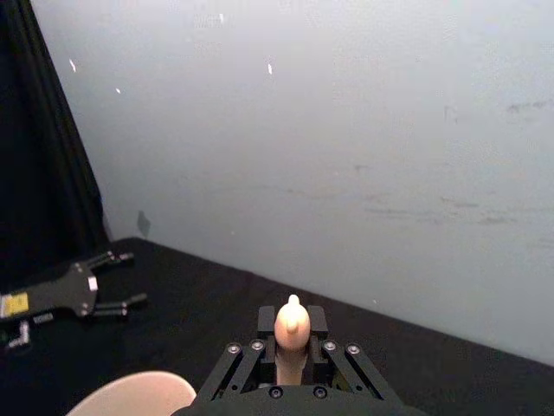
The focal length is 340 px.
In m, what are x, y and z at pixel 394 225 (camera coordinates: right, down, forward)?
(0.157, 0.023, 0.448)

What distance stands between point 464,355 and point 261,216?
355 mm

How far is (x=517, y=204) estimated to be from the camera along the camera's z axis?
354 mm

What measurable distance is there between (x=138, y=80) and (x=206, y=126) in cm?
20.5

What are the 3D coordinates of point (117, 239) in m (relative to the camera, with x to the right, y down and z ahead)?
(-0.466, 0.093, 1.004)

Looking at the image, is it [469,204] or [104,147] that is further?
[104,147]

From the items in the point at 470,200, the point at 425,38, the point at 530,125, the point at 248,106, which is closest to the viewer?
the point at 530,125

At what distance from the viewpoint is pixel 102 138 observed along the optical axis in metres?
0.86

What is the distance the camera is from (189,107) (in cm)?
61.9

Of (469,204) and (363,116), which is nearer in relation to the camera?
(469,204)

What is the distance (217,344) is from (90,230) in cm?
68.8

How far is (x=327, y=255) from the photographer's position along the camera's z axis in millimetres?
533

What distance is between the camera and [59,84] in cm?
88.9

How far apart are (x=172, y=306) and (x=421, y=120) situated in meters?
0.47

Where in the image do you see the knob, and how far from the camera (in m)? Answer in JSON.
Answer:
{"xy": [293, 322], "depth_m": 0.138}

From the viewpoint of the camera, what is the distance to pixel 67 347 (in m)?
0.51

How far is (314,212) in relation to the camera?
52.3 cm

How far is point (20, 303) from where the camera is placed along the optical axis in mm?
376
